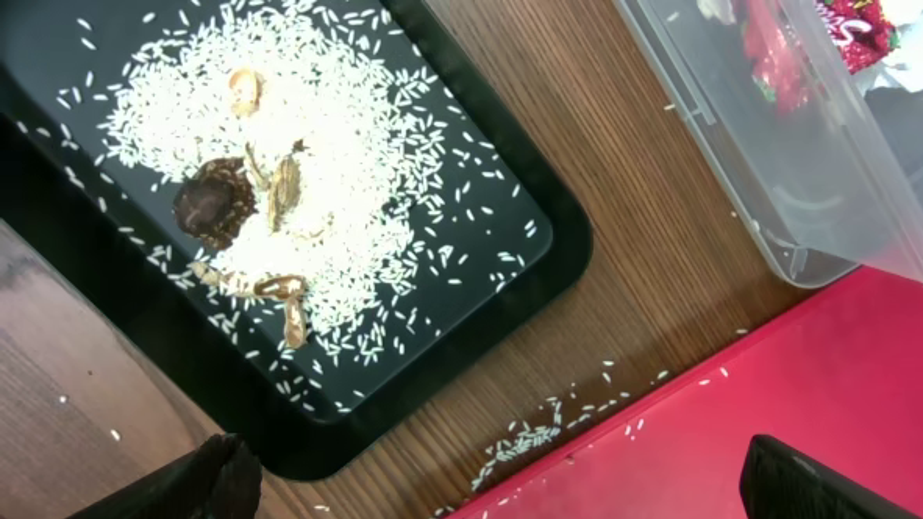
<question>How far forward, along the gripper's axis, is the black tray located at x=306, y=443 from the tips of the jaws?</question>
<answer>Approx. 5 inches.</answer>
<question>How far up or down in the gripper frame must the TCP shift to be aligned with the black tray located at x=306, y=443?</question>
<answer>5 inches down.</answer>
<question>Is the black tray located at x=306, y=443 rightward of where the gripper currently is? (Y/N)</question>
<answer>N.</answer>
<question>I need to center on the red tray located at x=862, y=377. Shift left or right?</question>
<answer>Right.</answer>
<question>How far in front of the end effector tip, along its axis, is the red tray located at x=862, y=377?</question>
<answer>Approx. 7 inches.</answer>
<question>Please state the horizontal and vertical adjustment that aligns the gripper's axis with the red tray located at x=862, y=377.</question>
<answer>8 inches right, then 4 inches down.</answer>
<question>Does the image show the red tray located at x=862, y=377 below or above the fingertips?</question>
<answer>Above.</answer>
